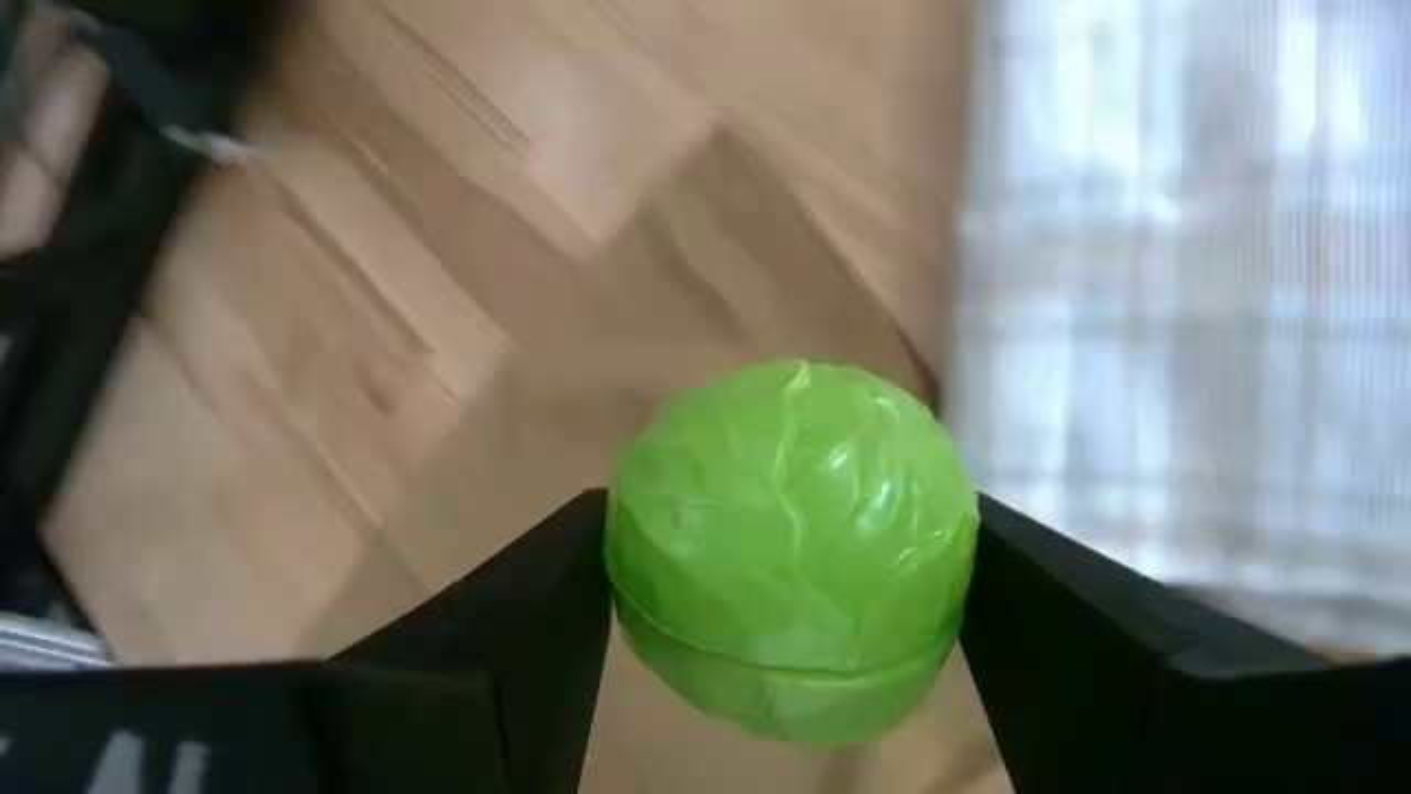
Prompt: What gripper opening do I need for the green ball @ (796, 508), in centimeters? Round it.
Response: 5 centimetres

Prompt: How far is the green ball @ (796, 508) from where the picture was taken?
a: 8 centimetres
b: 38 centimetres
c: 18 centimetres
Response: a

